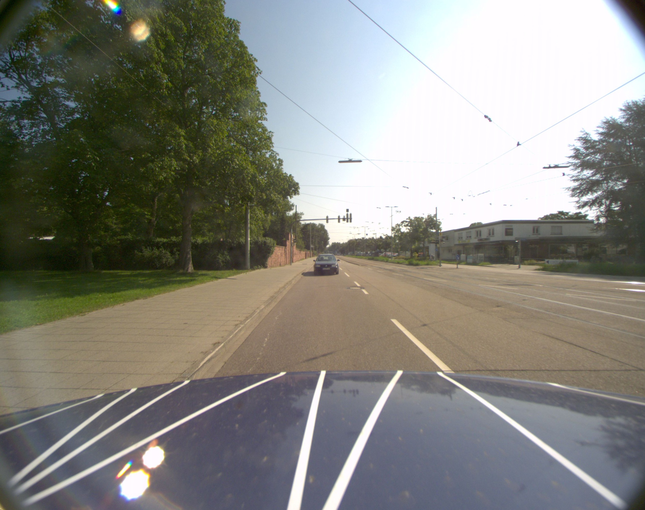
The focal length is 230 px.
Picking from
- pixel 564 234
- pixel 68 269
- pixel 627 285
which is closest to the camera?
pixel 627 285

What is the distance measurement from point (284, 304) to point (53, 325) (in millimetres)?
5139

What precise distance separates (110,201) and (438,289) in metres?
19.4

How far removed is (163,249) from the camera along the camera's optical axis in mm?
17887

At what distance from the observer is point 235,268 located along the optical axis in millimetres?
17675

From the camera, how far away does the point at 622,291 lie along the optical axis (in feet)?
30.2

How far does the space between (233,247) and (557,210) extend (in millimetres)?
66888

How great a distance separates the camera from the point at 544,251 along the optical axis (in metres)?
33.6

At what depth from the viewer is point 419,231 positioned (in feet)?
171

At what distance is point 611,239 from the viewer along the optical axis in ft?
89.9

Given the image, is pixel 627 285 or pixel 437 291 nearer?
pixel 437 291

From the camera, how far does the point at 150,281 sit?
11010 mm

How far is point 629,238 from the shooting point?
25.8 metres

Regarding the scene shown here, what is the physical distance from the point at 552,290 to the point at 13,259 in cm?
3213

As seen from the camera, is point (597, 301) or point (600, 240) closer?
point (597, 301)

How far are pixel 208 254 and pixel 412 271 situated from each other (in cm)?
1640

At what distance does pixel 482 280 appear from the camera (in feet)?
41.9

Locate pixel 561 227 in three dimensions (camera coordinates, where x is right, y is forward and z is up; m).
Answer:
(38.21, 36.44, 4.83)

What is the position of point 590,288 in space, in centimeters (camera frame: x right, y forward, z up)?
(1181, 1003, -137)

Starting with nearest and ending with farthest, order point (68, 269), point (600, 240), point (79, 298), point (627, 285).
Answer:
point (79, 298)
point (627, 285)
point (68, 269)
point (600, 240)

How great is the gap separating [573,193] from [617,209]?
5.36m

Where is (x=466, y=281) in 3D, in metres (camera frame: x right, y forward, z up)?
(7.75, 12.26, -1.31)

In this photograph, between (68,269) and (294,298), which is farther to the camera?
(68,269)
